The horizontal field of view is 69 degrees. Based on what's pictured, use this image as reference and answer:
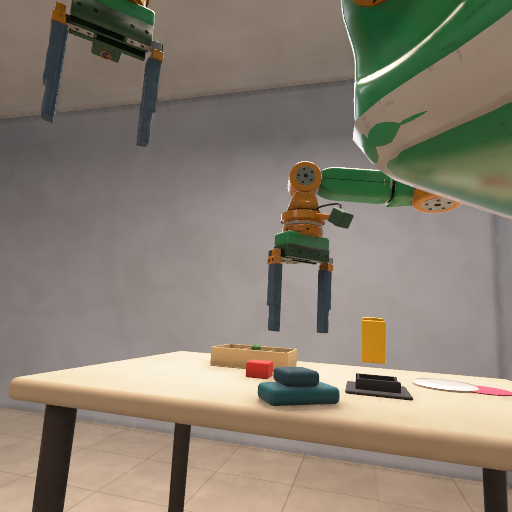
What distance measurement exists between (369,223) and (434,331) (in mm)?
841

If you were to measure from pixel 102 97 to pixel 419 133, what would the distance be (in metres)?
3.703

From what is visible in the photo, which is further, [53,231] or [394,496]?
[53,231]

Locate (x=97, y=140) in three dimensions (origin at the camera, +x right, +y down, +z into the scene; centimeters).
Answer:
(-147.2, -107.2, 343.0)

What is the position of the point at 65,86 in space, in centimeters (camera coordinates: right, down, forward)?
(-164.0, -145.9, 318.0)

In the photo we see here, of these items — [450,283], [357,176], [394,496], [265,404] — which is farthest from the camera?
[450,283]

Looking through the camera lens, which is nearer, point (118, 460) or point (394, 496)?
point (394, 496)

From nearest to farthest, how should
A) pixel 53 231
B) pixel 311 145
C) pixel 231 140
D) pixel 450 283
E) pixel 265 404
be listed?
1. pixel 265 404
2. pixel 450 283
3. pixel 311 145
4. pixel 231 140
5. pixel 53 231

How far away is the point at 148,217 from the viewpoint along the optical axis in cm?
314.1

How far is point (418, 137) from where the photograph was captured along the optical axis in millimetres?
198

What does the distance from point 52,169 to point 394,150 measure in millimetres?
3939

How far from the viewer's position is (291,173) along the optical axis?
0.577 meters

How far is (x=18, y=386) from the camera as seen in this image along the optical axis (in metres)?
0.578

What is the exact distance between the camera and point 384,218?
2.626 m

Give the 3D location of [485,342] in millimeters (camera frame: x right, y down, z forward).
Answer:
(1448, 546, 2331)

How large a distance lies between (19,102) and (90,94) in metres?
0.781

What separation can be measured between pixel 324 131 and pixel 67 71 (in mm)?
2117

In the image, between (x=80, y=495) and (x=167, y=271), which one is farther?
(x=167, y=271)

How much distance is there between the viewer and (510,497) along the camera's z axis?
202.6 cm

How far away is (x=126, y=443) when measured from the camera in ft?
8.244

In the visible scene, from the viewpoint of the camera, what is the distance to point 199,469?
2160mm

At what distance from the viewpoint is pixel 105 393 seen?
1.767 feet

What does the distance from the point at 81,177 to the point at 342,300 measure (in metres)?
2.576
